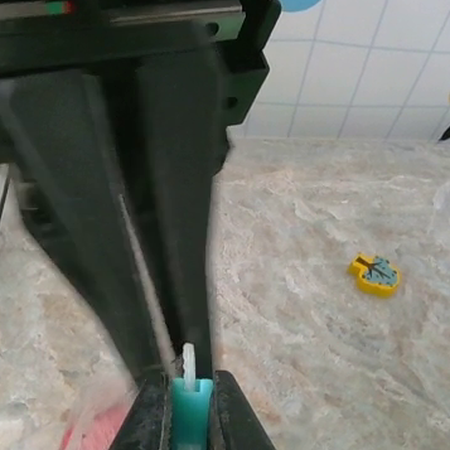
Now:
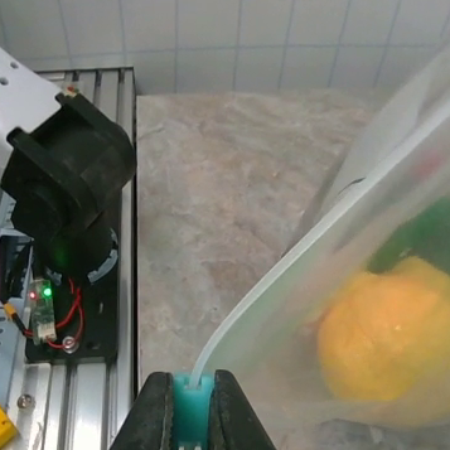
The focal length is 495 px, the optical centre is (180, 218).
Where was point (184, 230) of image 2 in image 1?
[31, 264]
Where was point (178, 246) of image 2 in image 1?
[21, 279]
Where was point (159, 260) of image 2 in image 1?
[2, 290]
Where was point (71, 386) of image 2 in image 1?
out of view
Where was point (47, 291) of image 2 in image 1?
out of view
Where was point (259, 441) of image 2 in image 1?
on the gripper
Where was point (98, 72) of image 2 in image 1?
out of view
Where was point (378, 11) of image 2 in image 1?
hidden
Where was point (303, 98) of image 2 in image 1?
hidden
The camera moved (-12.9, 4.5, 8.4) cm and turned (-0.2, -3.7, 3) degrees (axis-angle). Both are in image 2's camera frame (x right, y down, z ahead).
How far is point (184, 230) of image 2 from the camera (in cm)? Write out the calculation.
Match in image 1: (31, 264)
Lens distortion: small
Without the rotation = (31, 264) rotated by (0.2, 3.7, -3) degrees = (68, 268)
Disparity in x = 68 - 184 = -116 px
Pixels from centre = 68 - 180 = -112 px
Depth = (focal length · move right - pixels from centre · move ahead) / disparity = (495 · (-12.9) - (-112) · 8.4) / (-116) = (-6385.5 - (-940.8)) / (-116) = -5444.7 / (-116) = 46.9 cm
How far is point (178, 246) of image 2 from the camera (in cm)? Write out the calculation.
Match in image 1: (21, 279)
Lens distortion: small
Without the rotation = (21, 279) rotated by (0.2, 3.7, -3) degrees = (59, 283)
Disparity in x = 59 - 178 = -119 px
Pixels from centre = 59 - 180 = -121 px
Depth = (focal length · move right - pixels from centre · move ahead) / disparity = (495 · (-12.9) - (-121) · 8.4) / (-119) = (-6385.5 - (-1016.4)) / (-119) = -5369.1 / (-119) = 45.1 cm
